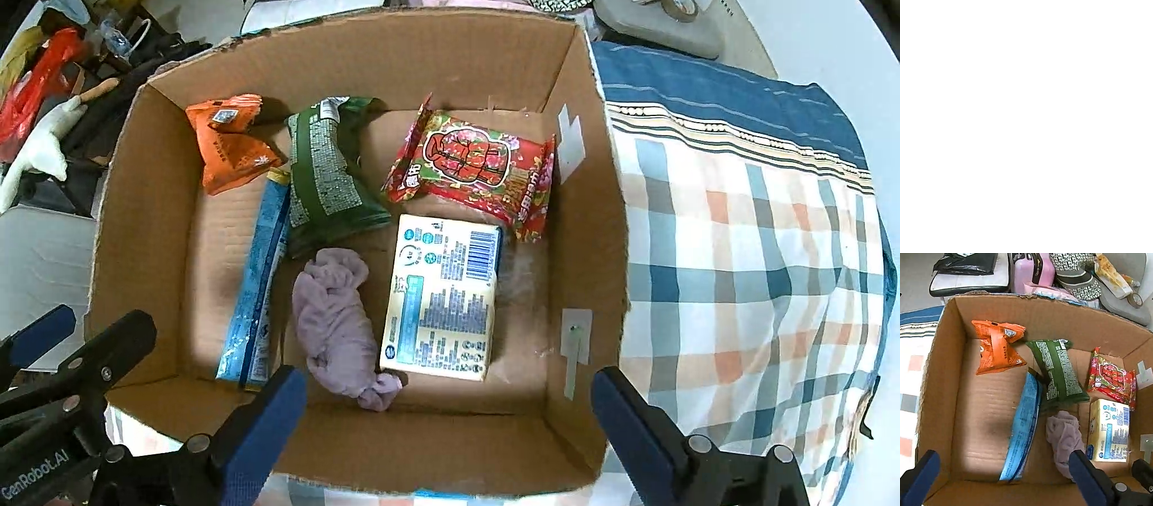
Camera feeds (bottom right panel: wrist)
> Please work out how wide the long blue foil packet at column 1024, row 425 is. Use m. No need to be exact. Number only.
0.03
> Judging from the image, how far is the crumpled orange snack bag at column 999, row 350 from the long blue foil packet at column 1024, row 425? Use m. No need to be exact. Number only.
0.11
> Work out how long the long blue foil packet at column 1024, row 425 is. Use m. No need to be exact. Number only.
0.16
